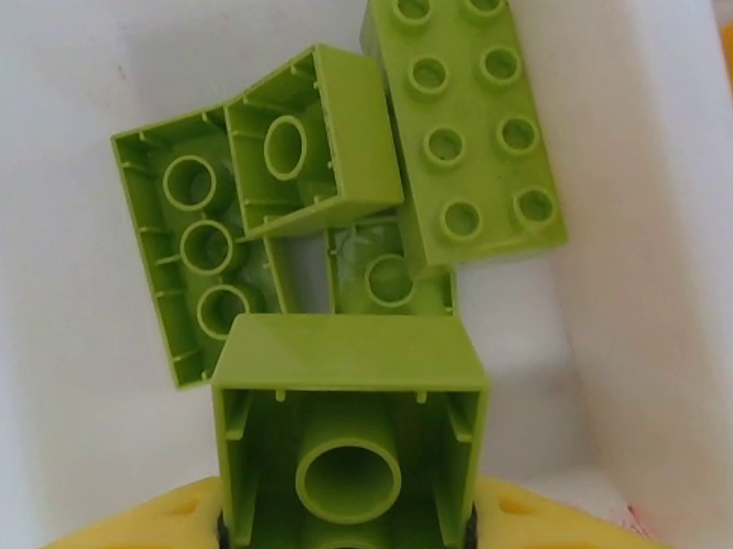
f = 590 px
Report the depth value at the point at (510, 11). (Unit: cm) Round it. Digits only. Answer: 13
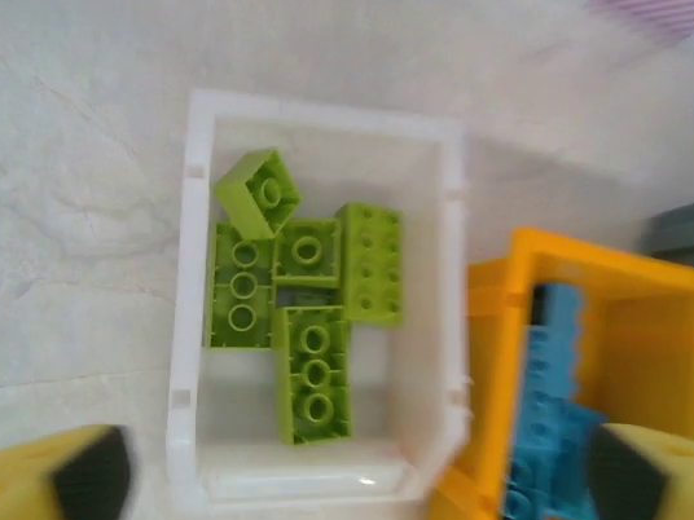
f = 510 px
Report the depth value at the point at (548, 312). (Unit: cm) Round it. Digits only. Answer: 28
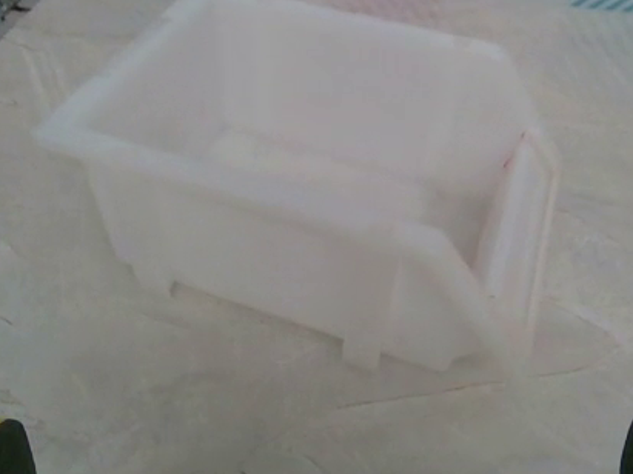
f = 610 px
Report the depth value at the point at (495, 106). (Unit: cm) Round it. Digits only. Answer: 26
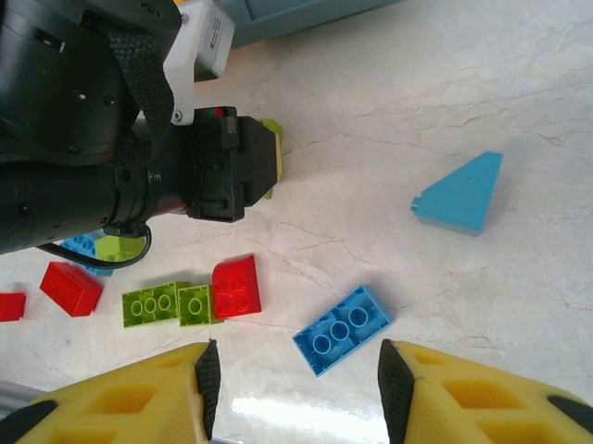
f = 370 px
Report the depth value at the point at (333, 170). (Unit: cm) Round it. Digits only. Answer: 29
